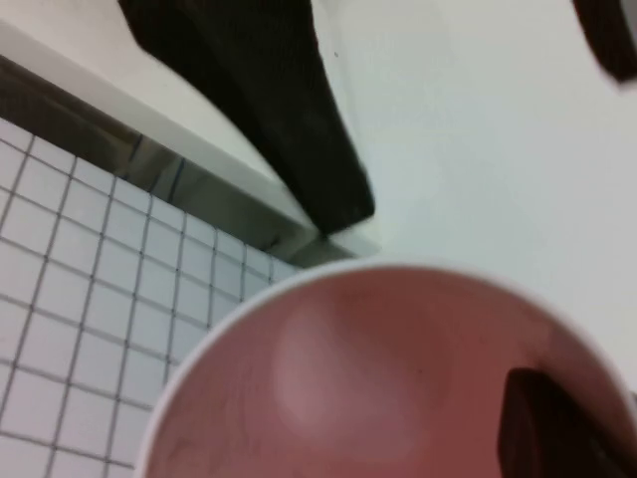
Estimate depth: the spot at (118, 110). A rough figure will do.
Seen from the camera, the spot at (118, 110) lies at a depth of 64 centimetres.
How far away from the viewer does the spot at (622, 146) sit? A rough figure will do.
The spot at (622, 146) lies at roughly 59 centimetres from the camera.
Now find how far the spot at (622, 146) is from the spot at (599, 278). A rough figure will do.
The distance separating the spot at (599, 278) and the spot at (622, 146) is roughly 13 centimetres.
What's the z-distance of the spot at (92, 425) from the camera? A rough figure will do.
The distance from the camera to the spot at (92, 425) is 45 centimetres.
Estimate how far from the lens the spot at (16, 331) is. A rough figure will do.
Looking through the camera, the spot at (16, 331) is about 45 centimetres away.
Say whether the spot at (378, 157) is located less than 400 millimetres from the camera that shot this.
No.
